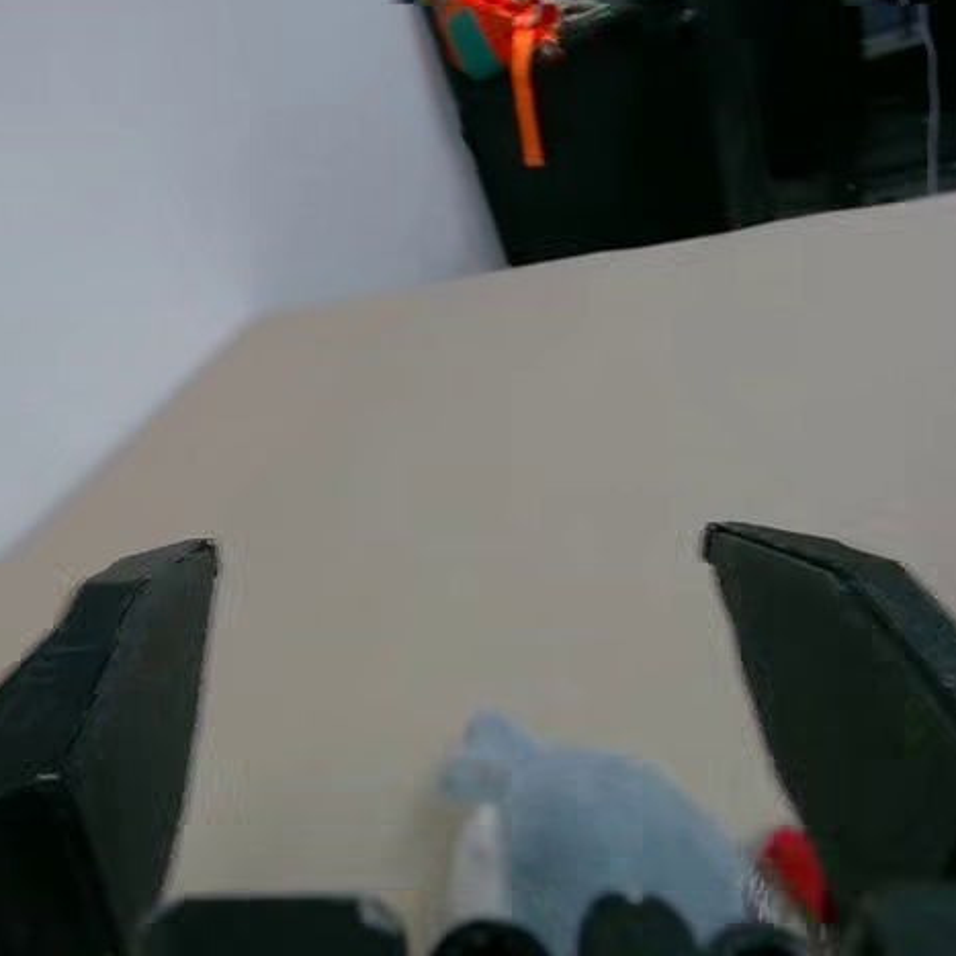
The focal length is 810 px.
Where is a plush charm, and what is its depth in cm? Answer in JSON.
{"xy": [570, 828], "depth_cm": 18.3}
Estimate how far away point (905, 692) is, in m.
0.067
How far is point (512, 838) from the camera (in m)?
0.185
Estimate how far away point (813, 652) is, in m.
0.082
